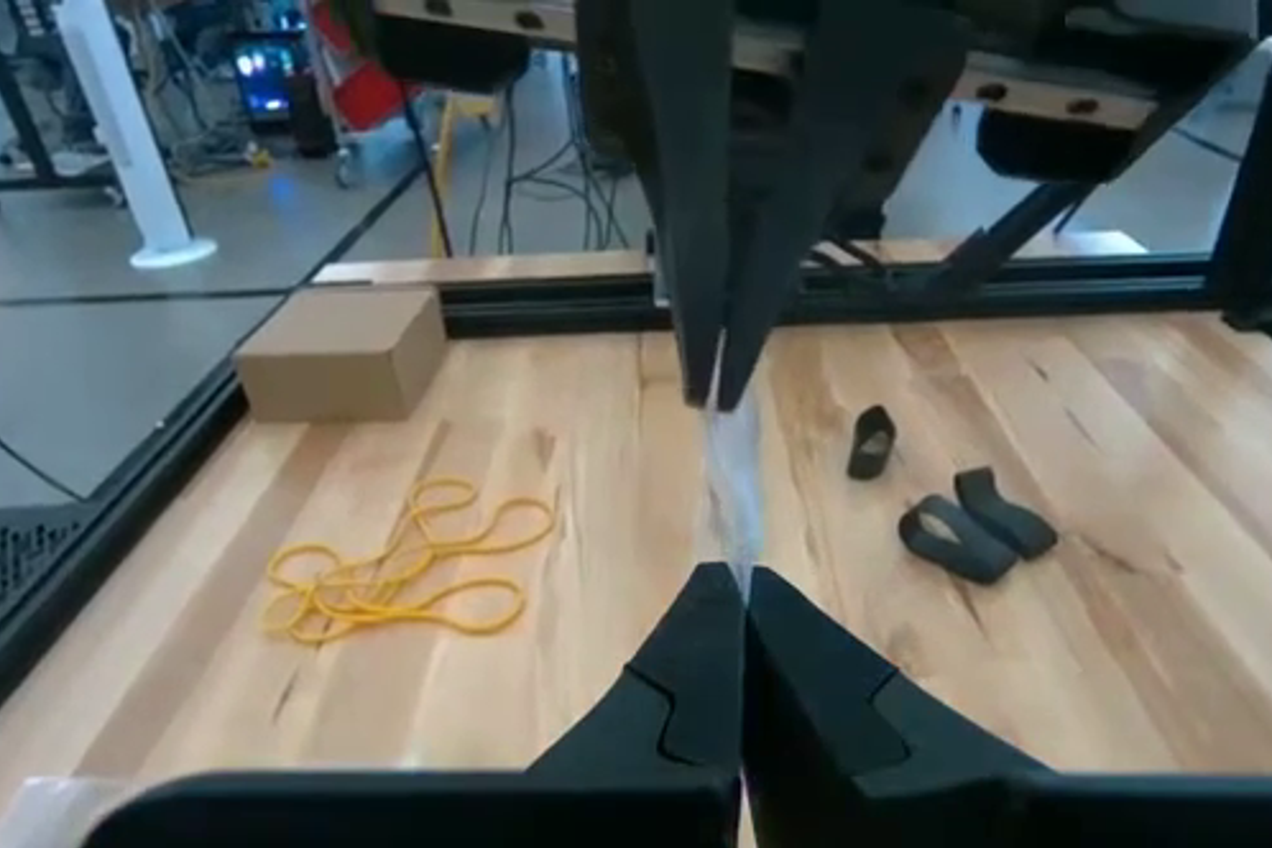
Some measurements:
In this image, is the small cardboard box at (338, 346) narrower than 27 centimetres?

yes

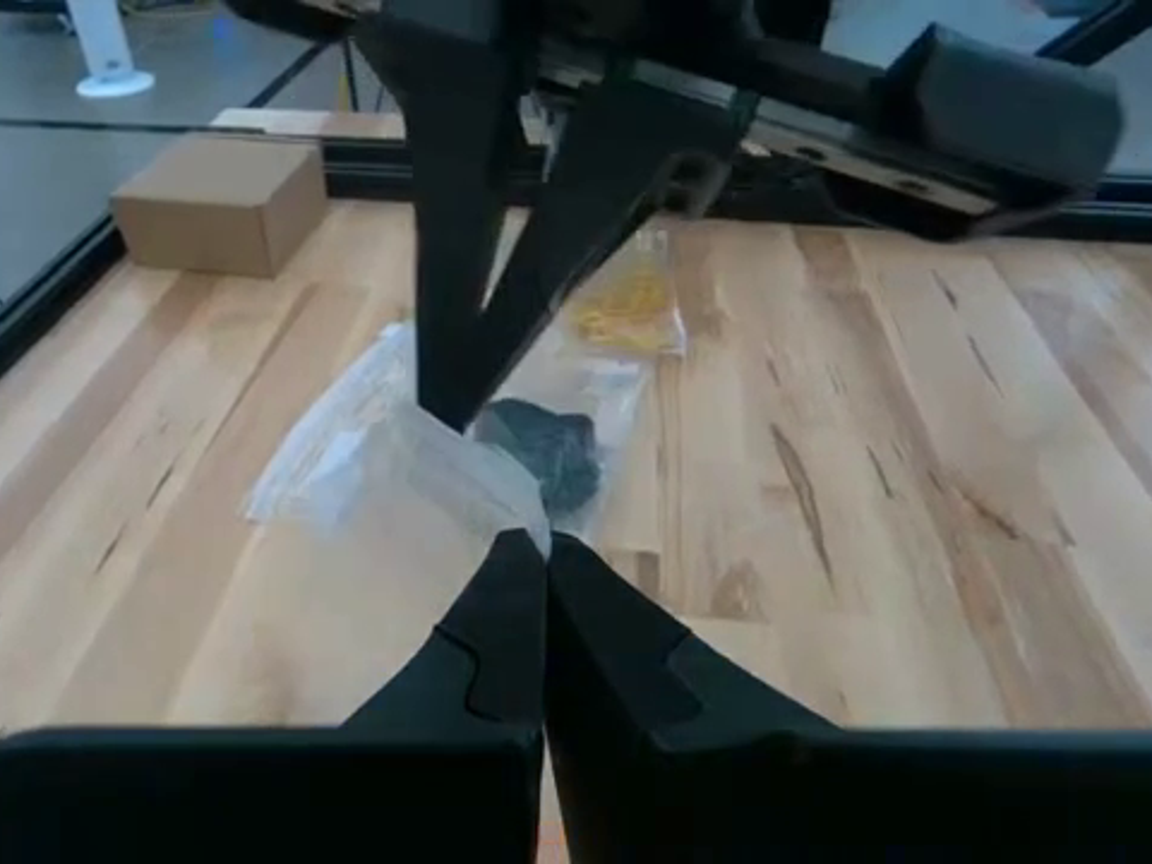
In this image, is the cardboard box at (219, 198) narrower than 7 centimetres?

no

